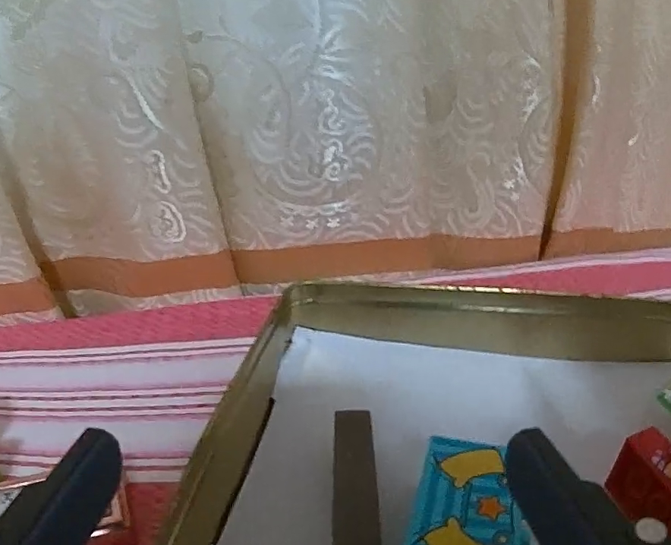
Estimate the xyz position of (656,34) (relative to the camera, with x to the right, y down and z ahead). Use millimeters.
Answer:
(288, -216, 301)

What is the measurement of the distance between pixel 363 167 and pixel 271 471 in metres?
0.218

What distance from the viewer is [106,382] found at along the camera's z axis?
261 mm

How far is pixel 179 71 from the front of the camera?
0.273 meters

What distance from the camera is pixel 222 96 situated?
0.976 feet

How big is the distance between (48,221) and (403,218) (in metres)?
0.280

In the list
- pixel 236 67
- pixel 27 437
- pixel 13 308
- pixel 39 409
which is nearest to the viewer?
pixel 27 437

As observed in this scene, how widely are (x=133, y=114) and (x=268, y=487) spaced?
0.782 ft

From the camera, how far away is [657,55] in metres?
0.311

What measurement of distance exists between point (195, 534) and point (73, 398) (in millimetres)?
157

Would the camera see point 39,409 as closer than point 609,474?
No

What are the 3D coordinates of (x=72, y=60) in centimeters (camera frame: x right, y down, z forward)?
(-17.2, -14.5, 25.0)

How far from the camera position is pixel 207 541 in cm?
14.8

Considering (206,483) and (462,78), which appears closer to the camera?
(206,483)

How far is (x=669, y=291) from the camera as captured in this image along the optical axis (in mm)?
347

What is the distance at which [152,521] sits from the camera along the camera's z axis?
17.1 cm

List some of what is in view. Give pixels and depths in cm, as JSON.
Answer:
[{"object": "bar", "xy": [354, 525], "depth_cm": 14.1}, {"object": "striped cloth", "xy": [21, 358], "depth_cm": 28.0}, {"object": "curtain", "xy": [249, 47], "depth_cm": 28.1}, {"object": "tin tray", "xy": [278, 344], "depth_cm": 24.3}]

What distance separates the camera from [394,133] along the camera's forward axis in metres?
0.317
